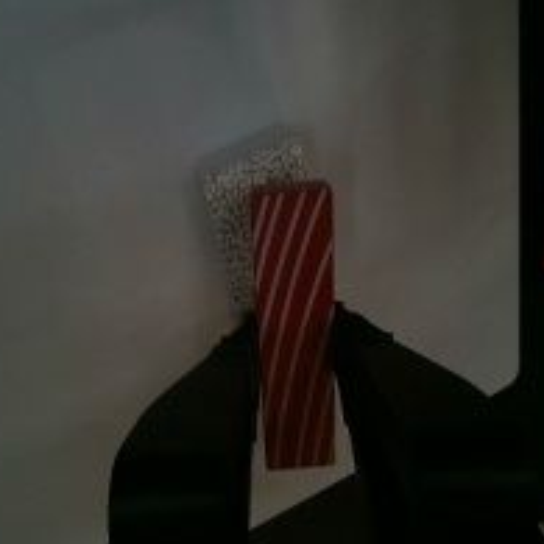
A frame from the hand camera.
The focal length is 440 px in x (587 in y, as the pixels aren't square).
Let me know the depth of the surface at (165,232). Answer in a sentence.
The surface at (165,232) lies at roughly 16.4 centimetres from the camera.
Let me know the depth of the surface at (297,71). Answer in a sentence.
The surface at (297,71) lies at roughly 15.7 centimetres from the camera.
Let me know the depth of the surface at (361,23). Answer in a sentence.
The surface at (361,23) lies at roughly 15.7 centimetres from the camera.
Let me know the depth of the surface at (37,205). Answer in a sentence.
The surface at (37,205) lies at roughly 15.1 centimetres from the camera.
